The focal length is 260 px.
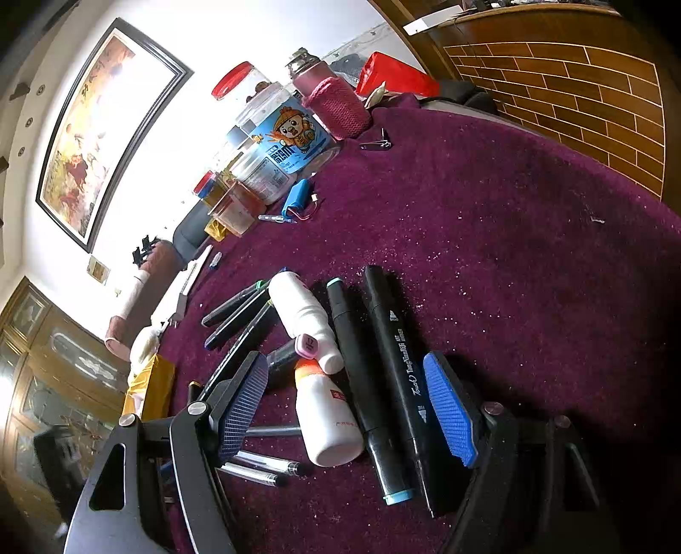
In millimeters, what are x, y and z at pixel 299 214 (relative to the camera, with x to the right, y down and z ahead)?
(-56, -97, 333)

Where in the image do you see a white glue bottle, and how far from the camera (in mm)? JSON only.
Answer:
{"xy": [328, 416], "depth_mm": 109}

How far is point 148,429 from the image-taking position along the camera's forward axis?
0.061m

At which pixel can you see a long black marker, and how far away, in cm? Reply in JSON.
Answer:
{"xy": [396, 371], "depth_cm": 11.4}

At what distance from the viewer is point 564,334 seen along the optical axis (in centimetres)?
8.2

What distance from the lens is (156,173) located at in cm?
141.8

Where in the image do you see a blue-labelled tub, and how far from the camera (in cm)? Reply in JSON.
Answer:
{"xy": [281, 149], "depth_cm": 35.9}

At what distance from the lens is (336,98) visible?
0.334 m

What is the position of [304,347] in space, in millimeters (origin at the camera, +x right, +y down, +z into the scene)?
(-20, 32, 137)

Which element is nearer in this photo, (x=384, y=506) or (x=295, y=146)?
(x=384, y=506)

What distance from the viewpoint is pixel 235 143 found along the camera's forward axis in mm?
471

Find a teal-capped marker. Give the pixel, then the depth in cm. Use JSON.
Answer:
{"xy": [362, 388], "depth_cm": 11.8}

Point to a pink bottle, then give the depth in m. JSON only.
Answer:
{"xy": [336, 100], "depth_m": 0.336}

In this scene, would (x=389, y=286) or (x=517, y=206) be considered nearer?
(x=517, y=206)

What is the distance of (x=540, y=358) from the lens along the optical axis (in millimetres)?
86

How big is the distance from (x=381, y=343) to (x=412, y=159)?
0.619 feet

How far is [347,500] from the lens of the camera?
0.331 feet

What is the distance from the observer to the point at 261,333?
8.95 inches

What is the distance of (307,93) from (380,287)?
14.16 inches

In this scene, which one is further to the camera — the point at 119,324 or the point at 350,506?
the point at 119,324

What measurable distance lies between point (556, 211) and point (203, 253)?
0.742m

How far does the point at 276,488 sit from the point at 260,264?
0.269m
